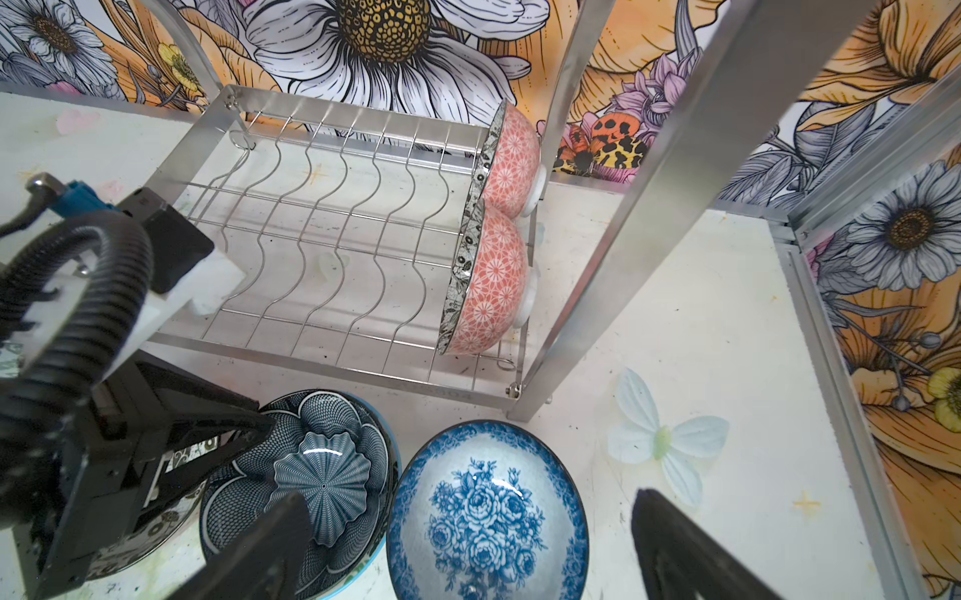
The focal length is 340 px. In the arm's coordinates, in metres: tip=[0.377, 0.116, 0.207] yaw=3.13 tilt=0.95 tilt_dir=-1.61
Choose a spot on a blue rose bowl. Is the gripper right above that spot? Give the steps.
Blue rose bowl: pixel (484, 518)
Where the gripper would land: (458, 509)
Gap right in the image ≈ 0.019 m
Gap up in the image ≈ -0.006 m
Image right, in the arm's axes = (cos(yaw), sin(yaw)) = (cos(3.13), sin(3.13)) = (-1.000, 0.012)
Image up, in the arm's axes = (-sin(yaw), cos(yaw)) = (-0.012, -1.000)
Move = gap right × image right + gap up × image up = 0.019 × (-1.000, 0.012) + (-0.006) × (-0.012, -1.000) = (-0.019, 0.006) m
Goal = tip + move = (0.377, 0.116) + (-0.019, 0.006) = (0.358, 0.122) m
Length of the move = √((-0.019)² + 0.006²) = 0.01992 m
Lined up (within 0.02 m)? 0.01992 < 0.02, so yes
